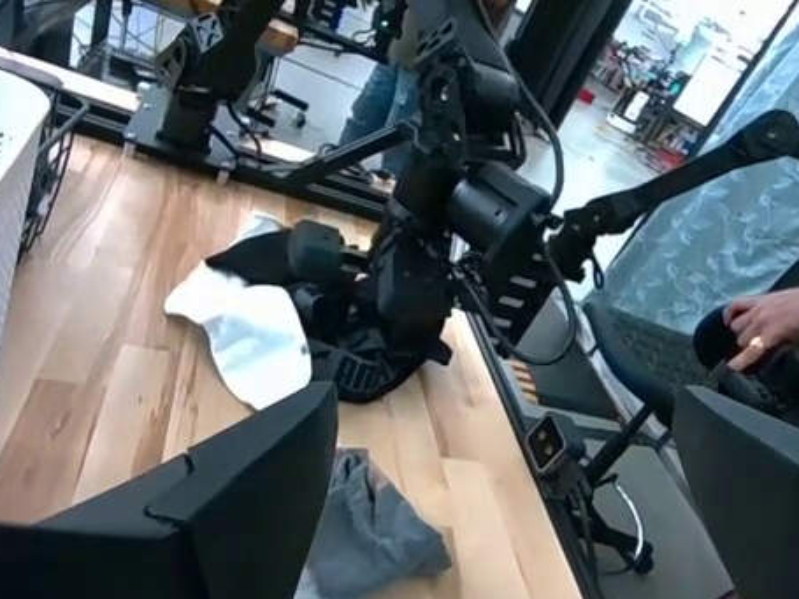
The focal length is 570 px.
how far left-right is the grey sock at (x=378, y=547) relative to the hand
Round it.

It comes to 6 cm left.

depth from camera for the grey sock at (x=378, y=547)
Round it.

Depth: 36 cm.

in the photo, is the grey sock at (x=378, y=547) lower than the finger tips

Yes.

